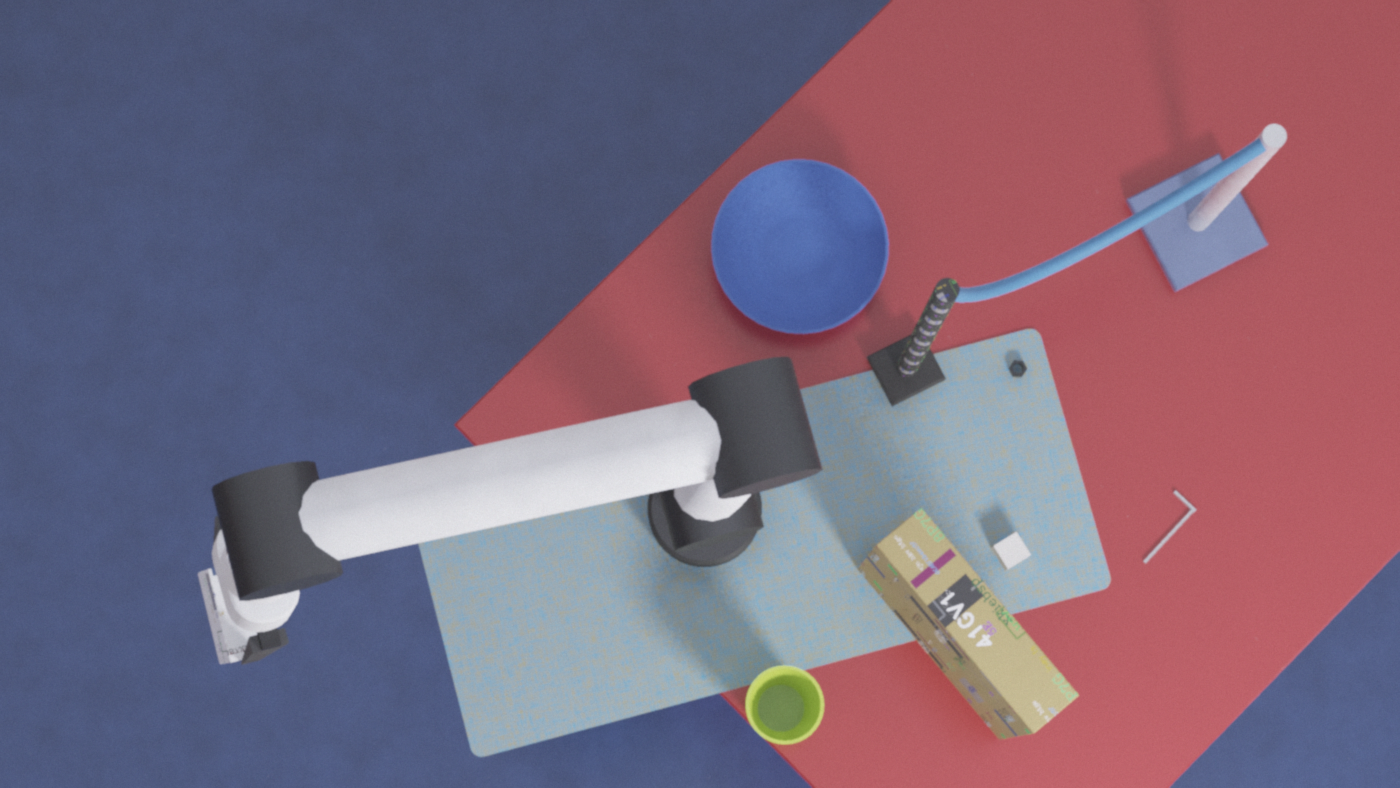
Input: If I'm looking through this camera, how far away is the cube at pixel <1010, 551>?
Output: Around 2.79 m.
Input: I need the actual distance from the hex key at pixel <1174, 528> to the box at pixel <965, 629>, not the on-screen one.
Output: Roughly 0.38 m.
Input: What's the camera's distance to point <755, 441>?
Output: The depth is 2.22 m.
